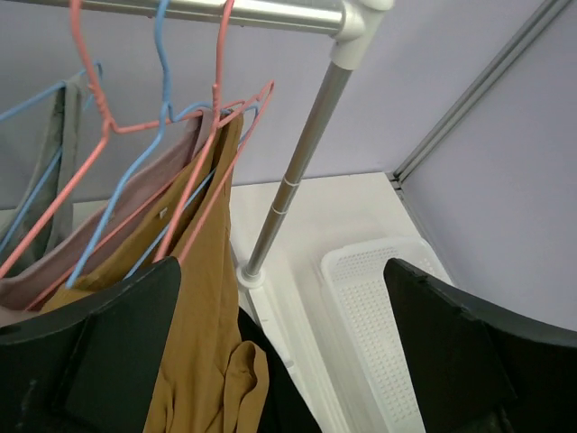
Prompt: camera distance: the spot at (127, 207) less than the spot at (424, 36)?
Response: Yes.

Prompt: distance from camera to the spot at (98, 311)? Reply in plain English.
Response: 8.7 centimeters or so.

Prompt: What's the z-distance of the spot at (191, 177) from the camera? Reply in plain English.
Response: 35.2 centimeters or so.

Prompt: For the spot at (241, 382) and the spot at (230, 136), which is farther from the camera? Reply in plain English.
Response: It's the spot at (241, 382).

